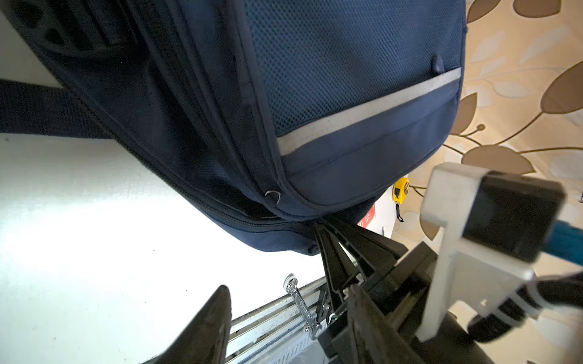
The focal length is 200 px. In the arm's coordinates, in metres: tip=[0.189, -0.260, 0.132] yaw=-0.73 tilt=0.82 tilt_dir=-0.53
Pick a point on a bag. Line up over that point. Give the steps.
Bag: at (280, 105)
Going straight down, the gripper lands at: (186, 213)
Offset right in the image ≈ 0.020 m
Offset up in the image ≈ 0.080 m
Image right, in the arm's axes = (cos(yaw), sin(yaw)) = (cos(-0.73), sin(-0.73)) = (0.745, -0.667)
Image up, in the arm's axes = (-sin(yaw), cos(yaw)) = (0.667, 0.745)
Move = offset right × image right + offset up × image up = 0.020 × (0.745, -0.667) + 0.080 × (0.667, 0.745) = (0.068, 0.046) m
Target = tip + move = (0.189, -0.260) + (0.068, 0.046) = (0.257, -0.214) m
Length of the move = √(0.068² + 0.046²) = 0.082 m
Lined up before moving (within 0.02 m)? 0.082 ≥ 0.02, so no
